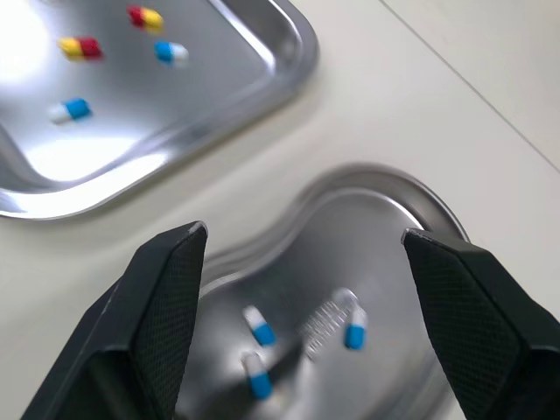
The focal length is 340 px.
Which one's further back, pixel x=103, y=271 or pixel x=459, y=85?
Answer:
Pixel x=459, y=85.
Looking at this photo, is pixel x=385, y=227 farther from the camera than pixel x=87, y=255? (yes/no)
Answer:
yes
Answer this for the image: pixel x=355, y=296 closer to the camera than pixel x=499, y=325? (yes/no)
Answer:
no
Could you estimate how far pixel x=367, y=389 is from the camera (meters)?
Answer:
Its depth is about 0.169 m.
how far pixel x=459, y=85 from pixel x=385, y=227
In meters, please.
Answer:
It's about 0.157 m.
